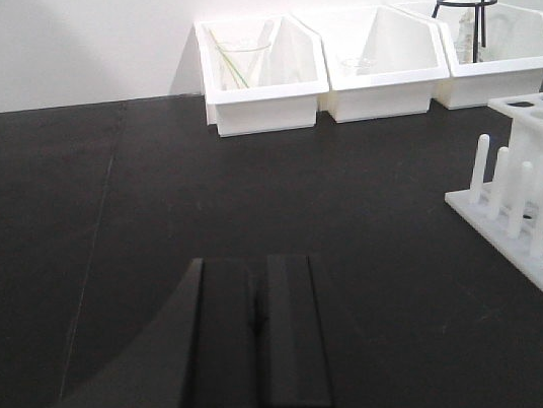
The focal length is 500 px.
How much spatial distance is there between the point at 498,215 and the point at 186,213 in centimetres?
28.3

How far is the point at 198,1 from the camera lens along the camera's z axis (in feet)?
2.459

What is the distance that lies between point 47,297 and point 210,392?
1.168 ft

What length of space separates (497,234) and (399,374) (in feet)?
0.575

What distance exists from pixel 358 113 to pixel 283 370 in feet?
2.013

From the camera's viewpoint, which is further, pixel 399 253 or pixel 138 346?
pixel 399 253

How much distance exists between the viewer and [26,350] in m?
0.344

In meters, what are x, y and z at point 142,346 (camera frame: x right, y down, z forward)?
(-0.021, 0.024, 0.084)

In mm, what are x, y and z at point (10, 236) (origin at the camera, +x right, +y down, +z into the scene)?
(-246, 31, 467)

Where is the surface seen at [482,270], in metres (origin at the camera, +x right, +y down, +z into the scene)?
(0.162, 0.050, 0.396)

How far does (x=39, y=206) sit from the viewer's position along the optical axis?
1.684 ft

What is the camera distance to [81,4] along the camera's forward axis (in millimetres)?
720

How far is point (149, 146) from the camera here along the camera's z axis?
2.079ft

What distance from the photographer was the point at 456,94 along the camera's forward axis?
2.212ft

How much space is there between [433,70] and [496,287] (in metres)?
0.349

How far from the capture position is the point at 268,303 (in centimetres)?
9.5

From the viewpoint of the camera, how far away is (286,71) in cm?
74.3

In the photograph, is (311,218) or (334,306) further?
(311,218)

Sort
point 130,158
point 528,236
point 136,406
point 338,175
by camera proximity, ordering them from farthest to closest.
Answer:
point 130,158 → point 338,175 → point 528,236 → point 136,406

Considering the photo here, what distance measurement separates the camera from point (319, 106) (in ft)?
2.267

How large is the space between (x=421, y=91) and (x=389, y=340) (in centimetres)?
41.6

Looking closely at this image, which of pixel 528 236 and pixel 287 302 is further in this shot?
pixel 528 236

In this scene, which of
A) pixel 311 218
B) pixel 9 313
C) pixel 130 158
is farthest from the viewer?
pixel 130 158
